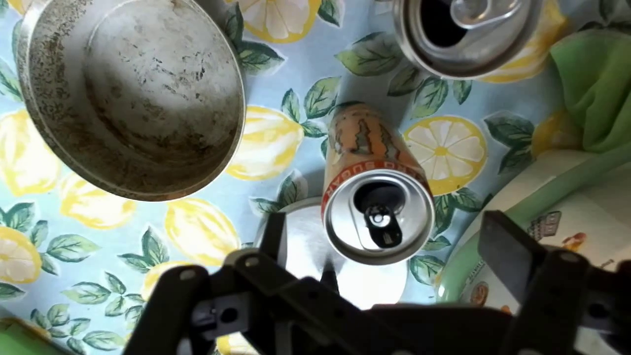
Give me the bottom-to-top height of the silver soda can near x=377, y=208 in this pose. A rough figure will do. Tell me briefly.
It stands 16 centimeters high.
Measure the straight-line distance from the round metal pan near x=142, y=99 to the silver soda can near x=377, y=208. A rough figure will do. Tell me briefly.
Roughly 24 centimeters.
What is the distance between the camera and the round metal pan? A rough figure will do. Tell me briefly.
31 centimeters, roughly.
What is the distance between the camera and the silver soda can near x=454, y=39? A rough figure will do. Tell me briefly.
Roughly 14 centimeters from the viewpoint.
